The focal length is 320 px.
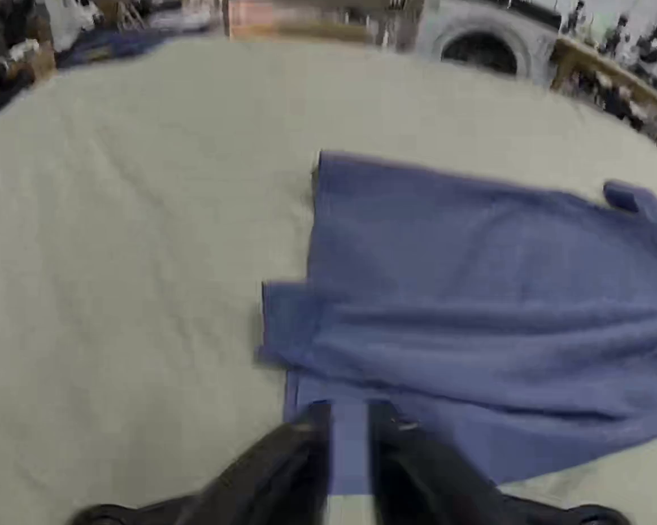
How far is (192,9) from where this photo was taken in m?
2.616

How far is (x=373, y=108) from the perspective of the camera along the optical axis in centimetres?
42.7

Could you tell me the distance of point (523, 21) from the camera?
0.867 metres

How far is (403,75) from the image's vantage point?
0.559m

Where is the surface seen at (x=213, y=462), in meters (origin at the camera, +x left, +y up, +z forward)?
(0.064, -0.109, 0.148)

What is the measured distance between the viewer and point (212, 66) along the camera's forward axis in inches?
20.02

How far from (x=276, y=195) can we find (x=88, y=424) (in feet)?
0.765

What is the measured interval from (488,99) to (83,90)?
78.9cm

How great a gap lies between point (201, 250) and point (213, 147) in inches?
5.83

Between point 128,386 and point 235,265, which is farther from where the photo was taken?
point 235,265

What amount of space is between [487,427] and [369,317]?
0.104 meters

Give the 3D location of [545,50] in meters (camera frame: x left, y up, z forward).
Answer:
(-0.891, 0.887, 0.938)

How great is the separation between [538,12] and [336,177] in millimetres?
1333

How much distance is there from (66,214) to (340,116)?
344mm

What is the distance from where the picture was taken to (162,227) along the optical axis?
0.246m

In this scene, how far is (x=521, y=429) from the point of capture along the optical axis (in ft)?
0.528

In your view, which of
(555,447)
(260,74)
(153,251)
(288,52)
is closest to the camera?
(555,447)

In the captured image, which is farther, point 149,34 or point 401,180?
point 149,34

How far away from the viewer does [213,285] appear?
0.217 m

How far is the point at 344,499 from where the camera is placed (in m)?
0.141

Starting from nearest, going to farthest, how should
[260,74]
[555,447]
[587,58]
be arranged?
[555,447], [260,74], [587,58]

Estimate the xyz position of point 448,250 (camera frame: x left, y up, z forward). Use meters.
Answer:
(-0.099, 0.010, 0.253)
